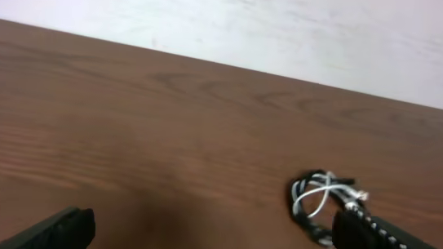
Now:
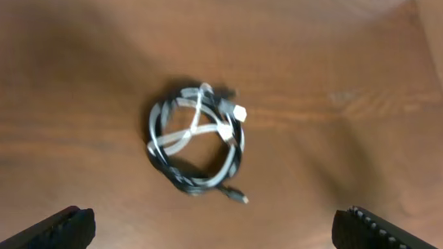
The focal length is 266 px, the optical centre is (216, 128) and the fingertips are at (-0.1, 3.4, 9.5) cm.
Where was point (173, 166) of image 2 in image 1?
[311, 222]
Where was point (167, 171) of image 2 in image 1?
[307, 225]
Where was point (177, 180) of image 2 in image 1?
[315, 233]
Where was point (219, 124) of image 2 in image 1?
[345, 200]
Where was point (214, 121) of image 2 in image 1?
[341, 199]
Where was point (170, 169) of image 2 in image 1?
[309, 223]
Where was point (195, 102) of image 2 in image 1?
[324, 184]
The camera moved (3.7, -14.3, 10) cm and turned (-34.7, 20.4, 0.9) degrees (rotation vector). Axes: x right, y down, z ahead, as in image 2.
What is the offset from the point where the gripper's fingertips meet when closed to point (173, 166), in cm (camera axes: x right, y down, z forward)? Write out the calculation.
Same point in image 1: (311, 222)
Lens distortion: small
Without the rotation = (311, 222) rotated by (34.7, -20.4, -0.9) degrees = (209, 53)
Disparity in y = 53 - 166 = -113 px
Pixels from centre = 53 - 128 = -75 px
Depth = (focal length · move down - pixels from centre · move ahead) / disparity = (266 · (-14.3) - (-75) · 10) / (-113) = (-3803.8 - (-750)) / (-113) = -3053.8 / (-113) = 27.0 cm
Right of the camera = (x - centre x) · depth / focal length = (173 - 216) · 27.0 / 266 = -4.4 cm
Down from the camera = (y - centre y) · depth / focal length = (166 - 128) · 27.0 / 266 = 3.9 cm
From the fingertips = (right, down, depth) - fingertips = (-4.4, 3.9, 27.0) - (-0.1, 3.4, 9.5) = (-4.3, 0.5, 17.5) cm
Between the fingers? no
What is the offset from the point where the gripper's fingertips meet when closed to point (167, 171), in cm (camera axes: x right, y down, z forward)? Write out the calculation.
Same point in image 1: (307, 225)
Lens distortion: small
Without the rotation = (307, 225) rotated by (34.7, -20.4, -0.9) degrees = (205, 55)
Disparity in y = 55 - 171 = -116 px
Pixels from centre = 55 - 128 = -73 px
Depth = (focal length · move down - pixels from centre · move ahead) / disparity = (266 · (-14.3) - (-73) · 10) / (-116) = (-3803.8 - (-730)) / (-116) = -3073.8 / (-116) = 26.5 cm
Right of the camera = (x - centre x) · depth / focal length = (167 - 216) · 26.5 / 266 = -4.9 cm
Down from the camera = (y - centre y) · depth / focal length = (171 - 128) · 26.5 / 266 = 4.3 cm
From the fingertips = (right, down, depth) - fingertips = (-4.9, 4.3, 26.5) - (-0.1, 3.4, 9.5) = (-4.8, 0.9, 17.0) cm
Between the fingers? no
